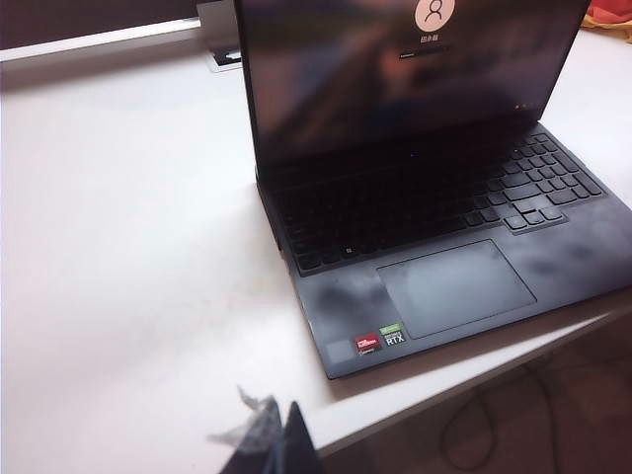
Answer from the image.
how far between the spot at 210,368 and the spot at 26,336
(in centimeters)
Looks like 16.5 cm.

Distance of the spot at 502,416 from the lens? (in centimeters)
The depth is 110.0 cm.

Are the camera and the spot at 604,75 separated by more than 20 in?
yes

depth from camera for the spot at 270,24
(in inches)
It's 14.5 in away.

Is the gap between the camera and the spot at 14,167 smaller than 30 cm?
no

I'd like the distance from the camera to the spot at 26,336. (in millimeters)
Close to 385 mm.

